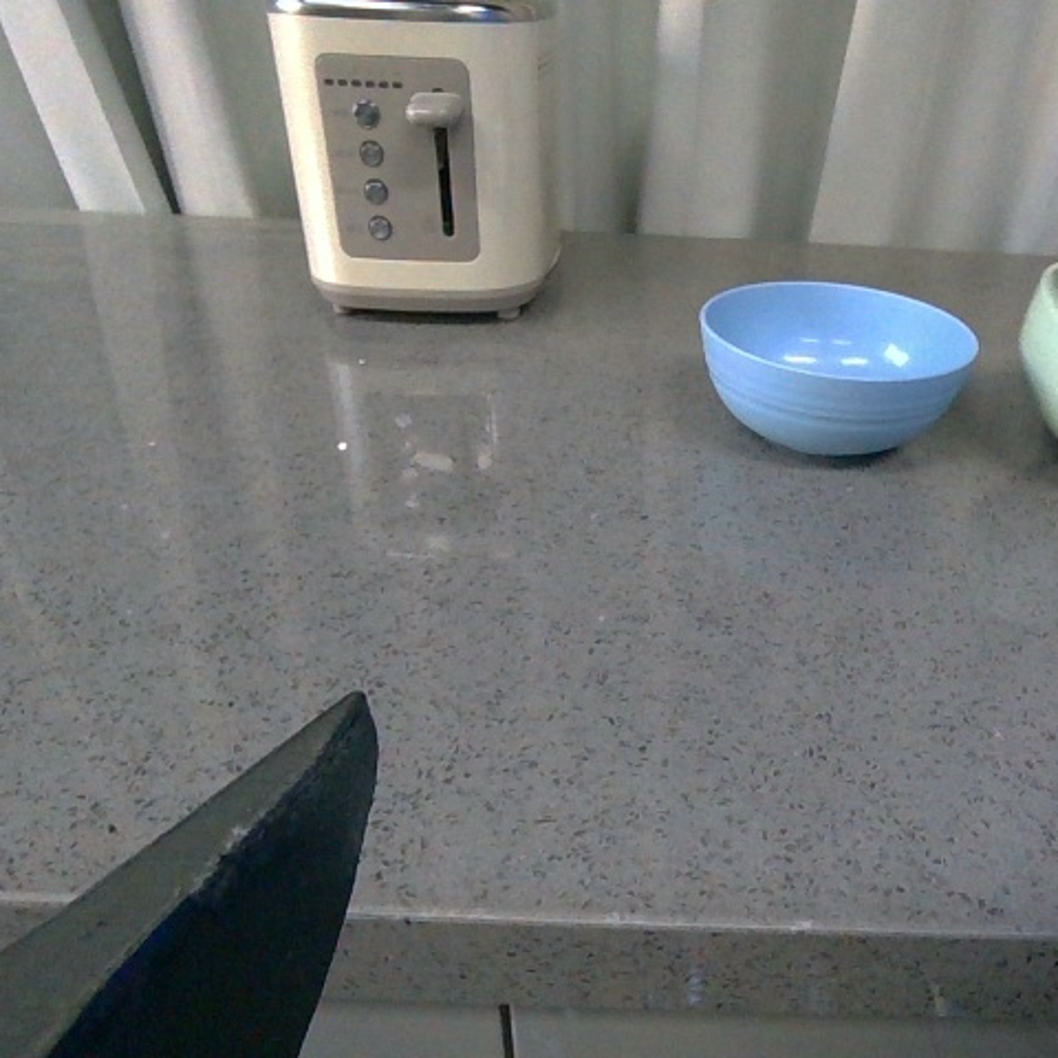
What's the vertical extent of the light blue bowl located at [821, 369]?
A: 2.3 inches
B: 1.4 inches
A: 2.3 inches
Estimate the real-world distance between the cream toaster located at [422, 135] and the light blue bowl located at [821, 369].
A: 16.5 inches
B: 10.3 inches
B: 10.3 inches
